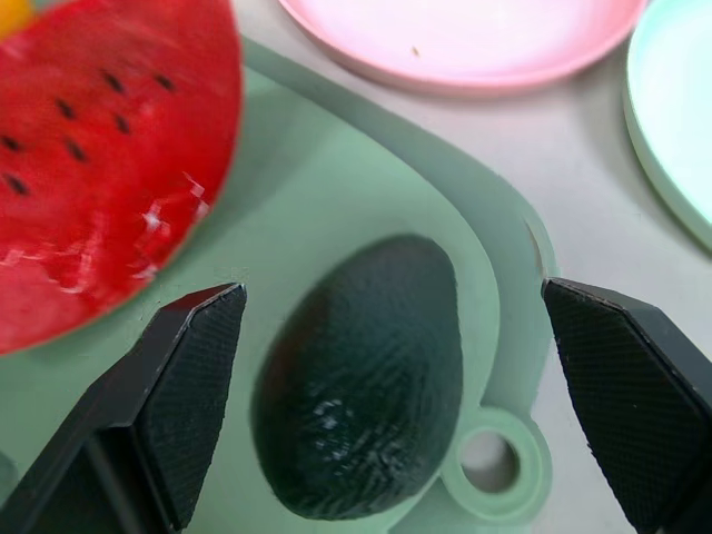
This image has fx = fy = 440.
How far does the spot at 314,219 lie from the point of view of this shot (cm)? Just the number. 17.9
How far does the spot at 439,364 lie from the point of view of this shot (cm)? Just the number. 11.7
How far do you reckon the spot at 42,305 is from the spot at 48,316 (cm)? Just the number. 0.4
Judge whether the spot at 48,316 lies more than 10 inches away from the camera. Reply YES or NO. NO.
